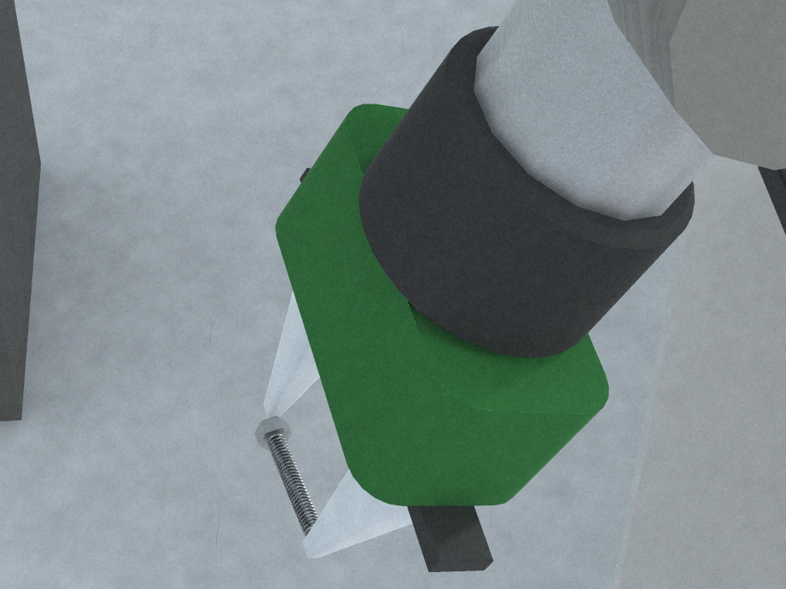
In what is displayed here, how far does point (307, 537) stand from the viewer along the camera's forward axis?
1.596 ft

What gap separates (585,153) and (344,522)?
144 mm

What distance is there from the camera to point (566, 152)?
0.368m

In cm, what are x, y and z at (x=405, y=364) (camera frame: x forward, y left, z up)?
(40.5, -0.3, -1.7)

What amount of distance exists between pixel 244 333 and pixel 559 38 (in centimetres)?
193.8

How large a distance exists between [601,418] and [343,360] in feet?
5.839

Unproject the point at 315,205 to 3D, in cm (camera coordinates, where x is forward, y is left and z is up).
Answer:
(44.7, 2.1, 2.4)

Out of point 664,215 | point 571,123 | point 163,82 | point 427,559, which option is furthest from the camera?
point 163,82

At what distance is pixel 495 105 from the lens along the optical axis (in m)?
0.377

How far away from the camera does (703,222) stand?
1.368 meters

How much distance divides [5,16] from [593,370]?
1.934 metres

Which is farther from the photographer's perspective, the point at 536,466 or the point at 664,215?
the point at 536,466

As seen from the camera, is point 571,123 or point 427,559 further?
point 427,559

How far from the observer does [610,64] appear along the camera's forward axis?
1.156 ft

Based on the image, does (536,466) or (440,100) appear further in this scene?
(536,466)

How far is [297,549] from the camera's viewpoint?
2.015 m

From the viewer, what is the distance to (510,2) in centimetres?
287.6

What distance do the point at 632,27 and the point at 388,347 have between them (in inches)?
4.43

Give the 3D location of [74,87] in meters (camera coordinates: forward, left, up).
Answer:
(2.675, 0.515, 0.335)

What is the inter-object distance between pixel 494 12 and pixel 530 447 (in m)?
2.495

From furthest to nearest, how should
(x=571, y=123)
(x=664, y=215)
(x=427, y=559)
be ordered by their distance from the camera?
(x=427, y=559)
(x=664, y=215)
(x=571, y=123)

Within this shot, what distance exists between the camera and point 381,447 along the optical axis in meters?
0.413

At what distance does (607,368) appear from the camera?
2245mm
